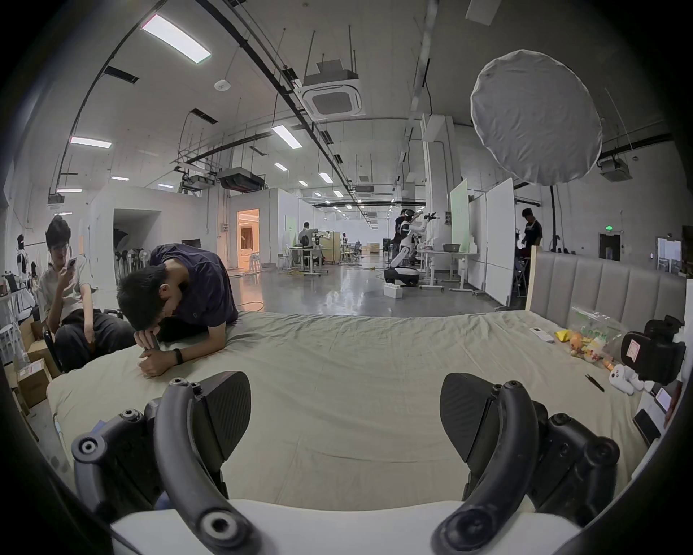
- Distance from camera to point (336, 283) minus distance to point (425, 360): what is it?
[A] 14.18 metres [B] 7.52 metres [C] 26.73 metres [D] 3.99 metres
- D
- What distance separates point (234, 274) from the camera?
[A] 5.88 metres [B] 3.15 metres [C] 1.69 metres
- A
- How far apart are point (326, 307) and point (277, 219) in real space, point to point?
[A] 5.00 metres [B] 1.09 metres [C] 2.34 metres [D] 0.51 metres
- A
